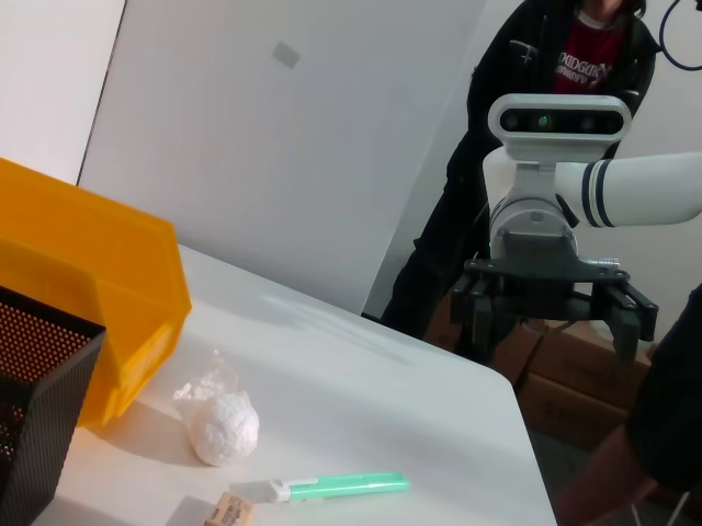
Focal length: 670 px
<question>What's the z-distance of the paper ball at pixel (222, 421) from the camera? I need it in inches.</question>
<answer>17.3 in</answer>
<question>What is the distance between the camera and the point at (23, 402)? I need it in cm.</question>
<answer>28.5 cm</answer>
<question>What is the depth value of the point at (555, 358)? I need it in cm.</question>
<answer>257.3 cm</answer>
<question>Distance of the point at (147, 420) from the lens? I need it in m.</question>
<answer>0.477 m</answer>
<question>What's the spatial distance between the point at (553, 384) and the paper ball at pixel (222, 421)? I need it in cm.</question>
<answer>236.2 cm</answer>
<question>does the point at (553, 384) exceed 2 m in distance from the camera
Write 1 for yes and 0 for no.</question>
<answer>1</answer>
